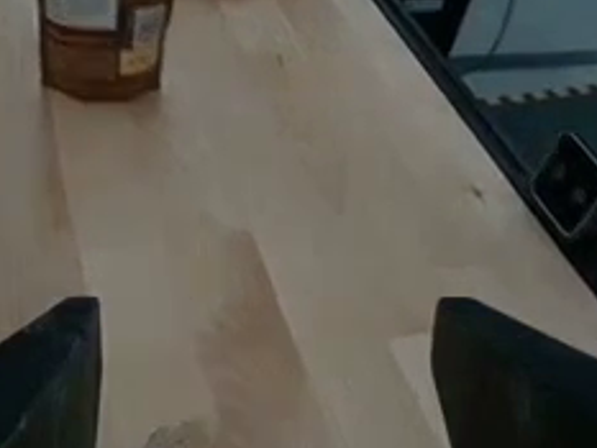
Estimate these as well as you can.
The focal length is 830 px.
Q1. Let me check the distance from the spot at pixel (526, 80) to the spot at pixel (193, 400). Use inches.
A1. 74.0 inches

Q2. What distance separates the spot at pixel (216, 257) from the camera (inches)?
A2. 15.9 inches

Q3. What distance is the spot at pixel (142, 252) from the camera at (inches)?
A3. 15.5 inches

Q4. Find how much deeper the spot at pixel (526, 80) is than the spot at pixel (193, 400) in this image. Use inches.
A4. 68.3 inches

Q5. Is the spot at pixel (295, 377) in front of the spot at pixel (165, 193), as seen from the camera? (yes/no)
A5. yes

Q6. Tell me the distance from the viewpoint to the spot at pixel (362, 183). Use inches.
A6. 18.3 inches

